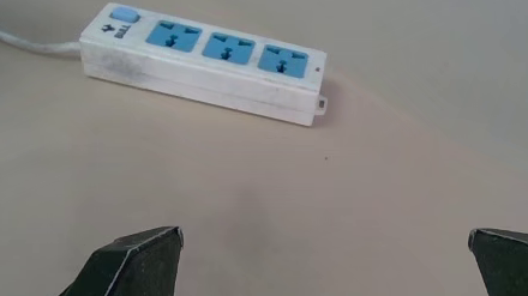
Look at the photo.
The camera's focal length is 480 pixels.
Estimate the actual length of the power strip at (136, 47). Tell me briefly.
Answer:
close to 6.3 inches
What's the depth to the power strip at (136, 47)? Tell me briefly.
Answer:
12.3 inches or so.
